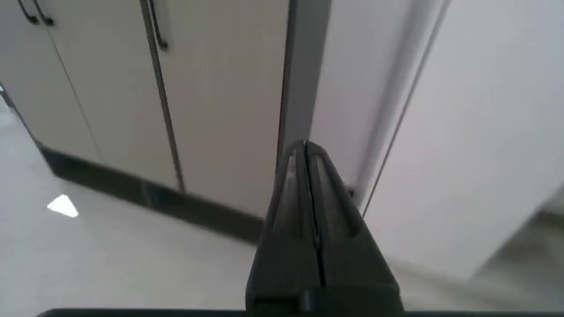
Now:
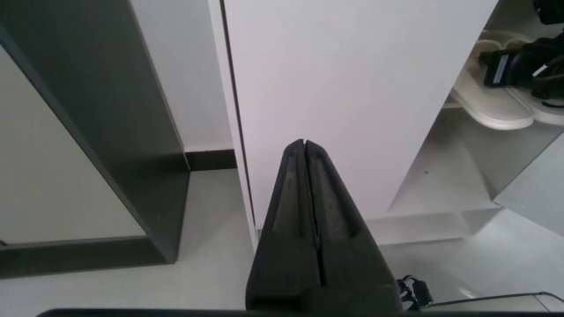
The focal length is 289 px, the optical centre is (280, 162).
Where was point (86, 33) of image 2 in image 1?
[304, 72]
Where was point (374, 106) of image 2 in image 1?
[497, 174]
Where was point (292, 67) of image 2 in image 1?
[443, 130]
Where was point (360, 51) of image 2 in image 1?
[499, 133]
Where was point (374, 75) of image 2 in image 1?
[504, 151]
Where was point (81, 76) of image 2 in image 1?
[295, 98]
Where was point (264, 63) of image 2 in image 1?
[425, 123]
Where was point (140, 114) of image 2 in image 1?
[303, 128]
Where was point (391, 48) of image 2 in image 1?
[525, 137]
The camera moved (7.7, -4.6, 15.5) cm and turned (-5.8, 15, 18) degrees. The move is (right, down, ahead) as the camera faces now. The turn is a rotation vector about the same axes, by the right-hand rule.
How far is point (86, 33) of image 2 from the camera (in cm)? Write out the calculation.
In image 1: (304, 72)
Lens distortion: small
With the camera's turn undone = (304, 72) rotated by (5.8, -15, -18) degrees = (192, 45)
Parallax in x = 192 − 86 = 106 px
Pixels from centre = 192 − 280 = -88 px
Depth = (focal length × move right − pixels from centre × move ahead) / parallax = (289 × 7.7 − (-88) × 15.5) / 106 = (2225.3 − (-1364)) / 106 = 3589.3 / 106 = 33.9 cm
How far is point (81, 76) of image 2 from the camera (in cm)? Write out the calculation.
In image 1: (295, 98)
Lens distortion: small
With the camera's turn undone = (295, 98) rotated by (5.8, -15, -18) degrees = (192, 75)
Parallax in x = 192 − 81 = 111 px
Pixels from centre = 192 − 280 = -88 px
Depth = (focal length × move right − pixels from centre × move ahead) / parallax = (289 × 7.7 − (-88) × 15.5) / 111 = (2225.3 − (-1364)) / 111 = 3589.3 / 111 = 32.3 cm
